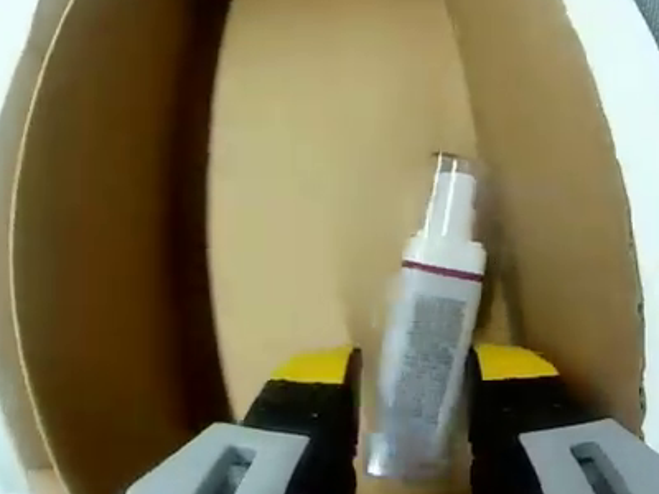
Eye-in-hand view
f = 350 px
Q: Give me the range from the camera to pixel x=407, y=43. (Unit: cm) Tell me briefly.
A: Approximately 14.4 centimetres.
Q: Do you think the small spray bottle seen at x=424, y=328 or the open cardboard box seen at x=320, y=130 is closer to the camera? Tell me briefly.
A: The nearer one is the small spray bottle.
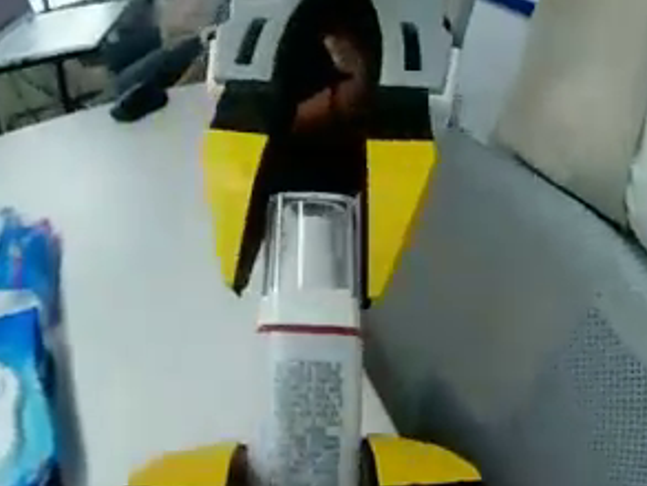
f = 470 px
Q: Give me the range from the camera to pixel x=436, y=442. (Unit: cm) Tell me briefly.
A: Approximately 30.9 centimetres.
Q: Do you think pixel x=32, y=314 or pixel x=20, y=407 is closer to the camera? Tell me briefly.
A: The nearer one is pixel x=20, y=407.
